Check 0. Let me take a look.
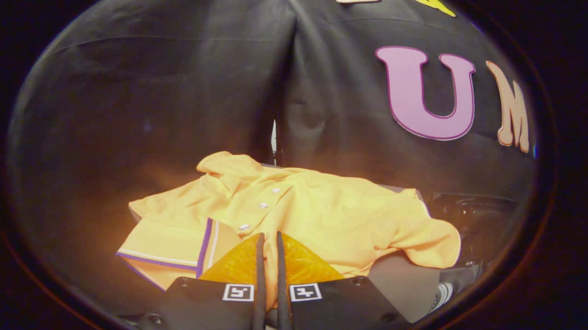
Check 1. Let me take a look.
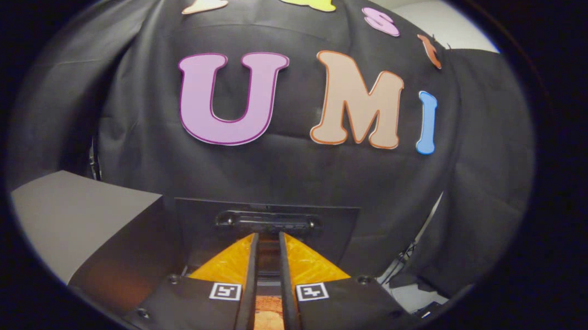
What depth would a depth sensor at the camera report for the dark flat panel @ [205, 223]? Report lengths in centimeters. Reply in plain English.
Depth: 28.2cm.
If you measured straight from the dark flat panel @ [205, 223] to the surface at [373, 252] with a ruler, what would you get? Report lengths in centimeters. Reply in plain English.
Around 71.7cm, point to point.
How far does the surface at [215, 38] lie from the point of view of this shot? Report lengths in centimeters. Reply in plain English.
Estimated at 34.9cm.
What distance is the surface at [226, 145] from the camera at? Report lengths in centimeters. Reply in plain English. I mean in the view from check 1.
Roughly 45.1cm.
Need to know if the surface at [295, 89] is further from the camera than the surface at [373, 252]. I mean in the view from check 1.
No
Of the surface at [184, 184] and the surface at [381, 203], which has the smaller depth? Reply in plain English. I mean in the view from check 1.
The surface at [184, 184] is nearer the lens.
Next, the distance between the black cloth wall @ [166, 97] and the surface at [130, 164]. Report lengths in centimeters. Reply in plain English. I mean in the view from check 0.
About 16.3cm apart.
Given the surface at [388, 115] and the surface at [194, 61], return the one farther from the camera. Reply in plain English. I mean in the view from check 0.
The surface at [388, 115] is farther.
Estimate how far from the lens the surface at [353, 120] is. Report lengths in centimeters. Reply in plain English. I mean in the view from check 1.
I'd estimate 45.7cm.
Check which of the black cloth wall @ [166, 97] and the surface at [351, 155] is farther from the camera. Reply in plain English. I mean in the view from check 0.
The surface at [351, 155], it's more distant.
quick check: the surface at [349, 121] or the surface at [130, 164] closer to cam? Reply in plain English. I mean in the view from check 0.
The surface at [130, 164] is nearer the lens.
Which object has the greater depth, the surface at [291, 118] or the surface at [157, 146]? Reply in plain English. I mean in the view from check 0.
The surface at [291, 118] is deeper.
